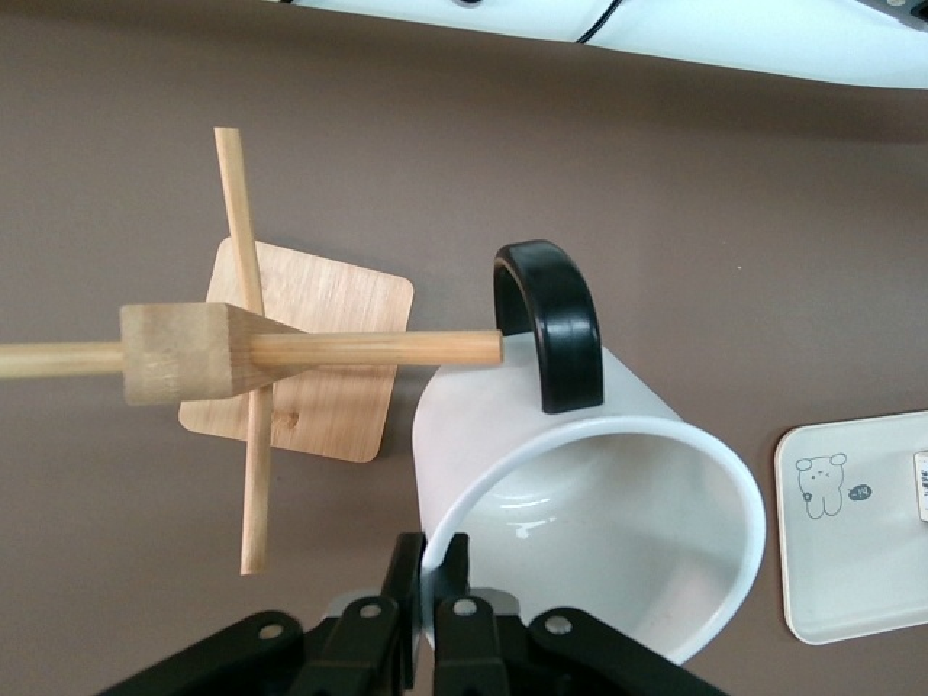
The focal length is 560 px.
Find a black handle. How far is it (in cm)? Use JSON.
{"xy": [558, 328], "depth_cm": 13.6}
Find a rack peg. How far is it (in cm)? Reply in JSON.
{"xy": [377, 350], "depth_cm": 16.3}
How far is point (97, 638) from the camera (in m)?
0.44
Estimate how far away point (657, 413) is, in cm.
13.9
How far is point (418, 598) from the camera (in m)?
0.14
